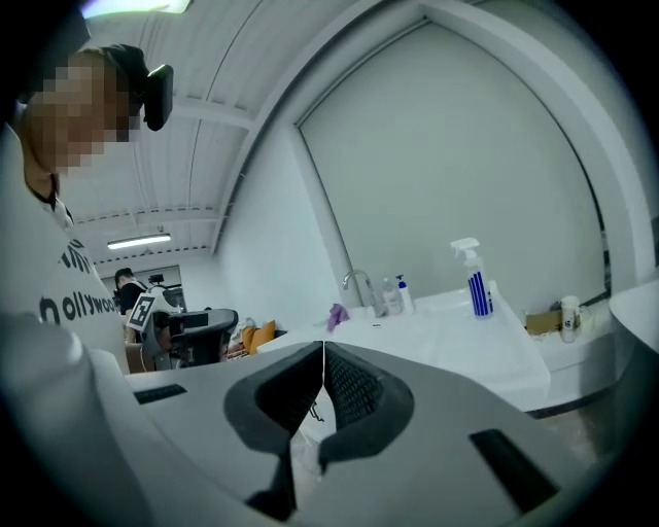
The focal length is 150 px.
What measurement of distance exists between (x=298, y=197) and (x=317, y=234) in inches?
14.06

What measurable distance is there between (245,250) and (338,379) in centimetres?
229.3

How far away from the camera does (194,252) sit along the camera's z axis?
139.84 inches

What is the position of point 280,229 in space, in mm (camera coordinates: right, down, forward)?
(-405, -334, 1335)

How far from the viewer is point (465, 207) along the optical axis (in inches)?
22.43

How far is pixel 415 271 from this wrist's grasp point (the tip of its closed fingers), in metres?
0.852

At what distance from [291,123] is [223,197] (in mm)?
1555

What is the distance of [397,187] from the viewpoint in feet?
2.557

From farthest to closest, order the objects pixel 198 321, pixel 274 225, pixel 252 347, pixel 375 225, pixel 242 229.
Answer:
pixel 242 229 > pixel 252 347 > pixel 274 225 > pixel 375 225 > pixel 198 321

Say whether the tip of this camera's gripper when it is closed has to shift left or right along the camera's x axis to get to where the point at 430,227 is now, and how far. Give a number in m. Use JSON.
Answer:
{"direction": "right", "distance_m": 0.551}

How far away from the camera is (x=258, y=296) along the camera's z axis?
193.9 cm

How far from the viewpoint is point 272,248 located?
4.853ft

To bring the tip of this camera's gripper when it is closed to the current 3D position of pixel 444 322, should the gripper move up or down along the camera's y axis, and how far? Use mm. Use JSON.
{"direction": "down", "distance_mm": 138}

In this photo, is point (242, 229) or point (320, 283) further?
point (242, 229)

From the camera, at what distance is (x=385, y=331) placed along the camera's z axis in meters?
0.589

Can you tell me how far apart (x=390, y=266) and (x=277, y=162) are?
1.326 metres

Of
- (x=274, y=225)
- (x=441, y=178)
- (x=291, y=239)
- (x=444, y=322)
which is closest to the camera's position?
(x=444, y=322)

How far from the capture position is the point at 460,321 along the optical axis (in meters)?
0.386

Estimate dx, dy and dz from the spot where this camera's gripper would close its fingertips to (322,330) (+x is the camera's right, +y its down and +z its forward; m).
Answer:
(-0.011, 0.322, 0.756)

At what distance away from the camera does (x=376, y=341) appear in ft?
1.799

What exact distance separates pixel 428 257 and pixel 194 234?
4.262 meters

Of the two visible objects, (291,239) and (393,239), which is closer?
(393,239)

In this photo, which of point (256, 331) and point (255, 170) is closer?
point (255, 170)

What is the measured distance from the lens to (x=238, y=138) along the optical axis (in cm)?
137.0

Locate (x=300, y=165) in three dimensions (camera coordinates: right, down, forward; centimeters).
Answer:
(-20.1, -79.2, 107.9)

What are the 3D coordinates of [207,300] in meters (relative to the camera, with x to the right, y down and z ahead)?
(-3.119, 0.885, 3.468)

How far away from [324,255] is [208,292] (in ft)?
13.393
